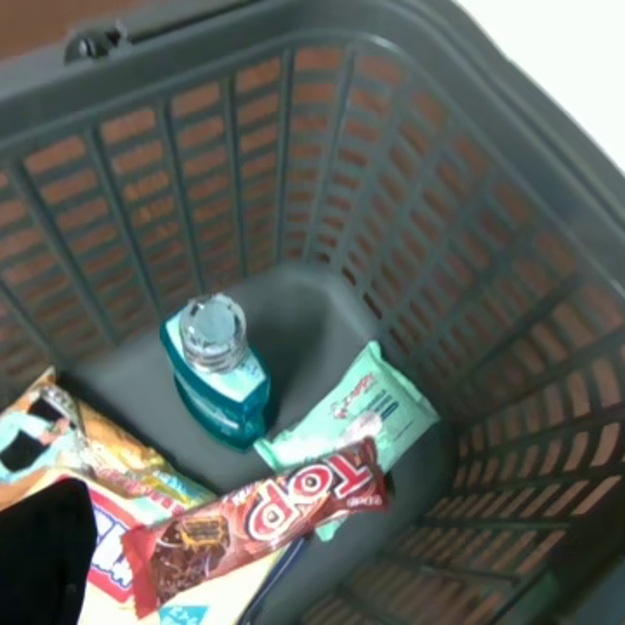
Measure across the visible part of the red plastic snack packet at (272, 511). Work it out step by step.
Actual size ≈ 16.8 cm
Endpoints: (134, 574), (378, 464)
Size in pixels = √((378 - 134)² + (574 - 464)²) = 268 px
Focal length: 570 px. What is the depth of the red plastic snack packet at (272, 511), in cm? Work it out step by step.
Distance from the camera = focal length · actual size / size in pixels = 570 · 16.8 / 268 = 35.7 cm
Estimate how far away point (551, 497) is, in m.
0.275
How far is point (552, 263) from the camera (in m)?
0.286
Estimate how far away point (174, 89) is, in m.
0.271
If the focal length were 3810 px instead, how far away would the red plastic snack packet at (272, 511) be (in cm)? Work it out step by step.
Distance from the camera = focal length · actual size / size in pixels = 3810 · 16.8 / 268 = 238.8 cm
